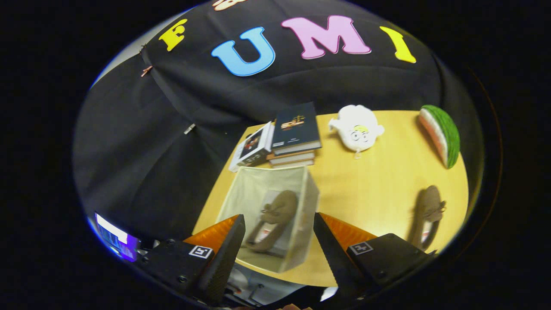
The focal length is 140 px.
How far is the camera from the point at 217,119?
0.933 metres

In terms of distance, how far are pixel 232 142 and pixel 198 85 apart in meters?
0.584

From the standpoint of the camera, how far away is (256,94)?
29.56 inches

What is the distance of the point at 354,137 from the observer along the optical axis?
411 mm

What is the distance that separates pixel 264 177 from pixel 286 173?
0.269ft

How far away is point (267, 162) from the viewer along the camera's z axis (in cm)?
60.8

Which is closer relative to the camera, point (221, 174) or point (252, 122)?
point (221, 174)

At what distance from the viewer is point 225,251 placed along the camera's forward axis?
0.247 ft

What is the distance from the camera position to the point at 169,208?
27.21 inches

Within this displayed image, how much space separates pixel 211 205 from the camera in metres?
0.580

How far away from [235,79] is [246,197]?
0.753 metres

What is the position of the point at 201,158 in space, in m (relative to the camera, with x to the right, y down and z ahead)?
(-0.608, -0.021, 0.985)

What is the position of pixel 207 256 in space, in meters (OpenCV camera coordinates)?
(-0.044, 0.067, 0.058)

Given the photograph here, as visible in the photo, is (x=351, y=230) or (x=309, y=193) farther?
(x=309, y=193)

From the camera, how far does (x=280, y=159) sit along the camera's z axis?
1.640ft

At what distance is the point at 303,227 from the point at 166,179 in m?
0.935

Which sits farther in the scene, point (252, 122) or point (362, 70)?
point (252, 122)

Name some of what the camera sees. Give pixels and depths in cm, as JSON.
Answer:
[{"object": "storage box", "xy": [297, 253], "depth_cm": 22.3}, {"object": "counter", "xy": [379, 181], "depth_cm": 35.0}]
